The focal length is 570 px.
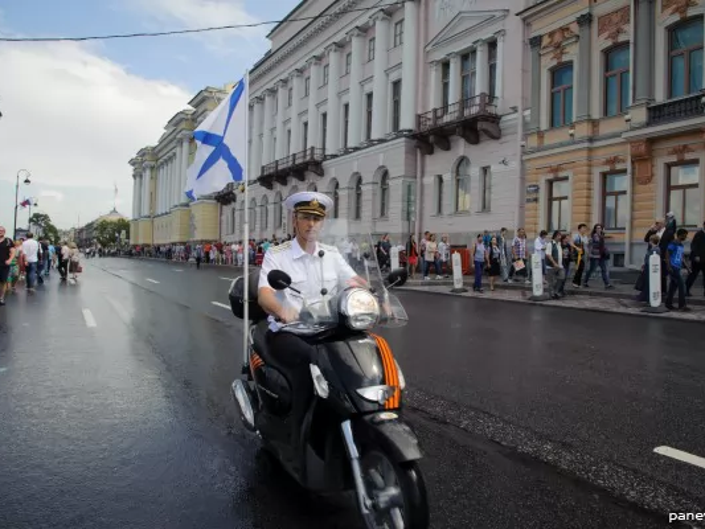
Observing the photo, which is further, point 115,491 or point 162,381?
point 162,381

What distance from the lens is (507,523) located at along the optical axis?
2684mm

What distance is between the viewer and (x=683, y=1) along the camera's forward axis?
1772 centimetres

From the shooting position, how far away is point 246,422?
11.3 ft

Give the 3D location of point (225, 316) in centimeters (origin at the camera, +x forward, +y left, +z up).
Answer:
(1043, 233, -96)

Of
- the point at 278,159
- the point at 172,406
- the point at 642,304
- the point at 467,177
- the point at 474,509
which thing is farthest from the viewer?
the point at 278,159

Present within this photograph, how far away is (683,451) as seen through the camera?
361 cm

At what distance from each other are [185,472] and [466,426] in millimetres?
1982

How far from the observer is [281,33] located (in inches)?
1841

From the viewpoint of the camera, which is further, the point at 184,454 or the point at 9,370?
the point at 9,370

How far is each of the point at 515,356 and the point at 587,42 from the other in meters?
18.2

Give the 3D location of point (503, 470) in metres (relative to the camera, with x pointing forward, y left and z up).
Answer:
(3.33, -0.89, -1.21)

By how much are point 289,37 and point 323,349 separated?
46.5 metres

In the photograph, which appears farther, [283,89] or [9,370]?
[283,89]

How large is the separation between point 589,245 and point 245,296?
51.5 feet

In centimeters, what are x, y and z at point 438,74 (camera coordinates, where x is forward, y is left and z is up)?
(2919, -444, 980)

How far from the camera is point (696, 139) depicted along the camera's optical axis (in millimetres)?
17169

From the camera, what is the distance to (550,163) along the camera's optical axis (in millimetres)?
21963

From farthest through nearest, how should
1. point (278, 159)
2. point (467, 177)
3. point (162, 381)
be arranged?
point (278, 159)
point (467, 177)
point (162, 381)

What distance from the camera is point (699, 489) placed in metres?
3.04

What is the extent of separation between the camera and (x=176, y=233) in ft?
250

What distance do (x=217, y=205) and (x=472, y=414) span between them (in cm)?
6414

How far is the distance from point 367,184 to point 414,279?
1298cm
